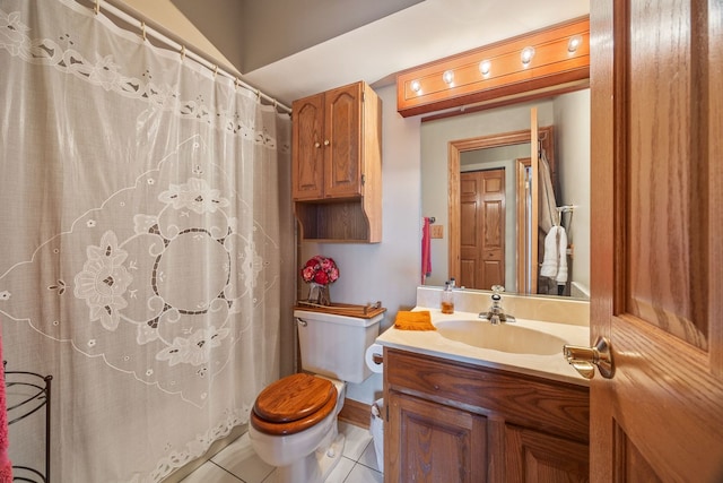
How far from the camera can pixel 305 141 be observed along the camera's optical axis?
154 cm

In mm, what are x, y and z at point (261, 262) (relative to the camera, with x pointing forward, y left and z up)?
(1571, 601, -129)

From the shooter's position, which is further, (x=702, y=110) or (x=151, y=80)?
(x=151, y=80)

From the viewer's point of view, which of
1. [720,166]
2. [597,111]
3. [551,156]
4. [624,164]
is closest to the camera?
[720,166]

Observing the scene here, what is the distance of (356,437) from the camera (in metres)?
1.56

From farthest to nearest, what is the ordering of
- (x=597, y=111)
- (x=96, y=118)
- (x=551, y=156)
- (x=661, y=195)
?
(x=551, y=156) > (x=96, y=118) > (x=597, y=111) > (x=661, y=195)

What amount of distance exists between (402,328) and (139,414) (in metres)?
1.13

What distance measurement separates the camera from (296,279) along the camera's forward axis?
73.8 inches

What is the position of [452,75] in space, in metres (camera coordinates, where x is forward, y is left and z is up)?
(1.26, -0.44, 0.80)

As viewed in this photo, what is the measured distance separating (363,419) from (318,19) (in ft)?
7.17

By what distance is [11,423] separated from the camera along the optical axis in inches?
31.4

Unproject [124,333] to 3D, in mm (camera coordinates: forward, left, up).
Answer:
(1027, 931, -360)

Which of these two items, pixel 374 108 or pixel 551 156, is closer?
pixel 551 156

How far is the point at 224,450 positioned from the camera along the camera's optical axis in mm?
1449

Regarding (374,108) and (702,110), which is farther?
(374,108)

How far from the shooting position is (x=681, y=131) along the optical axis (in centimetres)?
31

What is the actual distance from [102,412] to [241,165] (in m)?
1.19

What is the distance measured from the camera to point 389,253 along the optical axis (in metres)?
1.57

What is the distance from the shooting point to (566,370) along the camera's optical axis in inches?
29.9

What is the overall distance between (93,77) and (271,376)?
1641 millimetres

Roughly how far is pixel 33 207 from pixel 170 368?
77 cm

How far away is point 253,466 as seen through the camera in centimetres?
135

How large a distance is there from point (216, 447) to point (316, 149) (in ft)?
5.70
